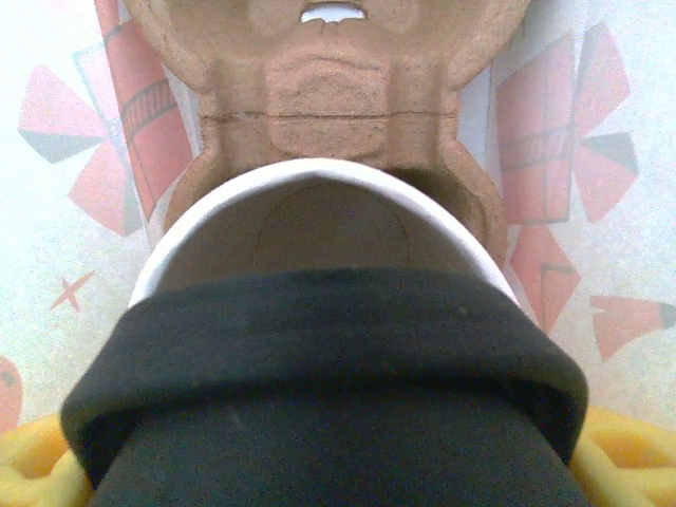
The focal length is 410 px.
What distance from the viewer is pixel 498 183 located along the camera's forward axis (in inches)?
5.94

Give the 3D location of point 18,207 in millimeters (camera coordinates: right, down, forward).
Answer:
(-124, -16, 157)

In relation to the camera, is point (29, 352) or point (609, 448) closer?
point (609, 448)

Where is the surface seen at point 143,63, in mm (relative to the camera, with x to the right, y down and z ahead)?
(-65, -61, 134)

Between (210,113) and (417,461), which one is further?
(210,113)

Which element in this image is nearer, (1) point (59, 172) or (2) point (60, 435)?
(2) point (60, 435)

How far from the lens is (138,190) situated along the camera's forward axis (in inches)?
6.02

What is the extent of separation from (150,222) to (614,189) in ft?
0.571

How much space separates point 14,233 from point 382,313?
16.8 centimetres

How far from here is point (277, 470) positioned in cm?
4.9

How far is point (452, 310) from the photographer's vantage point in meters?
0.063

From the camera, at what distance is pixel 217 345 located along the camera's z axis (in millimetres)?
59

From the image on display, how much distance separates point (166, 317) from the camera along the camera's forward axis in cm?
6.4

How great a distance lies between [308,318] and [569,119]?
12.9 centimetres

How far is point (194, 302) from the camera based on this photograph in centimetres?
6.5

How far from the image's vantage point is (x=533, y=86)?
0.138m

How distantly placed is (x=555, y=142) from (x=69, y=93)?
0.557 feet

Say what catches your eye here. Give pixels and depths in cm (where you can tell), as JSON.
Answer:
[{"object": "takeout coffee", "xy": [317, 349], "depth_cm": 5.8}, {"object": "cardboard carrier", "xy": [327, 106]}]
